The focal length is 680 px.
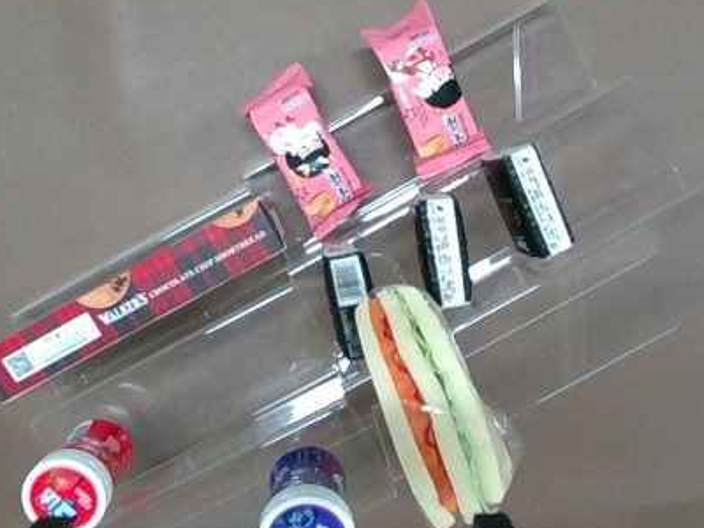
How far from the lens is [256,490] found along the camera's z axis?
595mm

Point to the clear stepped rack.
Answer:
(597,199)

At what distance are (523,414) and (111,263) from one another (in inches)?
15.28

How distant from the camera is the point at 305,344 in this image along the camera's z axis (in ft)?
1.940

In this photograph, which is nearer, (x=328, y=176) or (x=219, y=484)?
(x=328, y=176)

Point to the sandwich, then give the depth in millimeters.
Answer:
[435, 402], 383 millimeters

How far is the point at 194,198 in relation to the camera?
0.577 meters

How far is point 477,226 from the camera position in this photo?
590 millimetres

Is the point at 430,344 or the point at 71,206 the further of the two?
the point at 71,206

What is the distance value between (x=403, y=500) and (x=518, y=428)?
0.123 meters

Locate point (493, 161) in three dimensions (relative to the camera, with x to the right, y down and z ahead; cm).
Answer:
(9.4, -6.9, 46.3)

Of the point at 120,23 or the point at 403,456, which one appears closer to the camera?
the point at 403,456

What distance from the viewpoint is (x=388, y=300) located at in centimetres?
42.0

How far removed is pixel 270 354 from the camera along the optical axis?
591 mm

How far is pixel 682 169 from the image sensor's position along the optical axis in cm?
59.7

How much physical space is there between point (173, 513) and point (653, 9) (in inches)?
22.97

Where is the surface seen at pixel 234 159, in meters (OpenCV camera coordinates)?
(-0.100, -0.089, 0.576)

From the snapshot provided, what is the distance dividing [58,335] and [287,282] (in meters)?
0.192

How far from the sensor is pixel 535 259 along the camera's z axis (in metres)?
0.482
